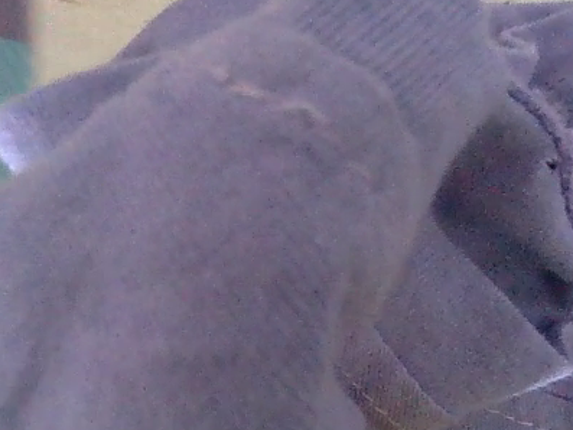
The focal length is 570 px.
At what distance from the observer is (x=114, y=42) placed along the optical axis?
23.2 cm

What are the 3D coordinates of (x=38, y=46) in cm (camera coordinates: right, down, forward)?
(-11.0, -7.4, 25.6)

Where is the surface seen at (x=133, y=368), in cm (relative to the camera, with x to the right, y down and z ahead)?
(-1.5, 1.5, 5.4)

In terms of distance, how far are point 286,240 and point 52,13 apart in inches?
9.13

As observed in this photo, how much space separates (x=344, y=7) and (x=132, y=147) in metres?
0.03

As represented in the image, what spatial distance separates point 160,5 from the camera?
219mm

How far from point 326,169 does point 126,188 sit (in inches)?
0.85

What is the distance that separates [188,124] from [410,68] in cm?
2.7

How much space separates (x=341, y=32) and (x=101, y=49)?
194 millimetres

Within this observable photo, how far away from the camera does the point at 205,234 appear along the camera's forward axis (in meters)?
0.06

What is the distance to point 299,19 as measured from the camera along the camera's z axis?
0.218 ft

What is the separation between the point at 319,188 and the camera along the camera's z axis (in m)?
0.06

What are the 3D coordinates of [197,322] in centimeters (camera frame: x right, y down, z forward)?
(-0.9, 1.1, 5.6)

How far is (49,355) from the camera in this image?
0.188 feet

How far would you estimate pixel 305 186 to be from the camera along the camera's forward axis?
61 mm

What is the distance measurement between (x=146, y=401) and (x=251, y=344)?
1.2cm

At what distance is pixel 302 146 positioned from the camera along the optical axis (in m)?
0.06

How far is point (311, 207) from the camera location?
2.40 inches
